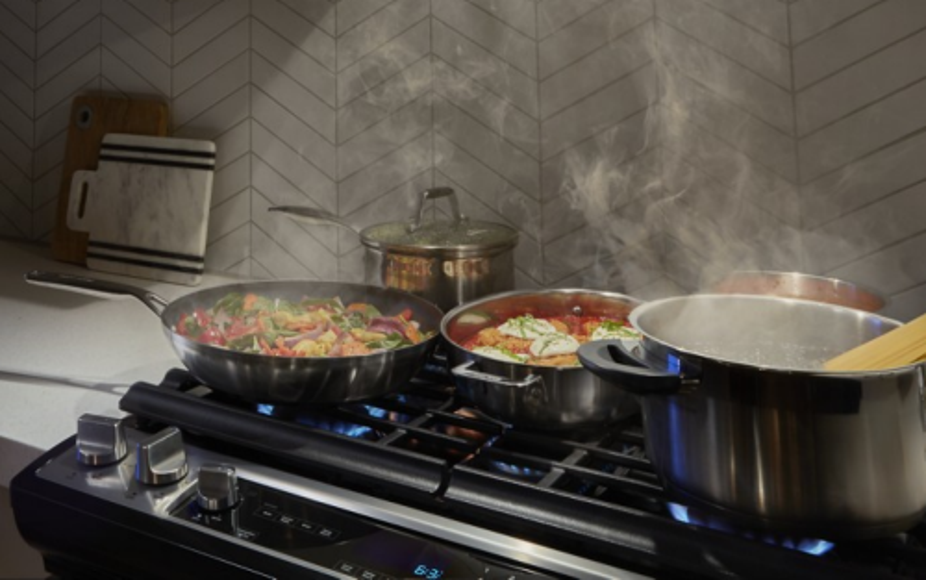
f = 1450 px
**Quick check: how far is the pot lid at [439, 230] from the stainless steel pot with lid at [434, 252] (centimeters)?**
Roughly 8.6 centimeters in a straight line.

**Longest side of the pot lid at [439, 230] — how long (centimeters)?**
My estimate is 19.7 centimeters.

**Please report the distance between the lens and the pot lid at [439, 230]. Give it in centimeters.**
About 187.7 centimeters.

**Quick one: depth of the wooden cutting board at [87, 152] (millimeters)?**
It's roughly 2322 millimeters from the lens.

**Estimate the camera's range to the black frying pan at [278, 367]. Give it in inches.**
Roughly 62.2 inches from the viewpoint.

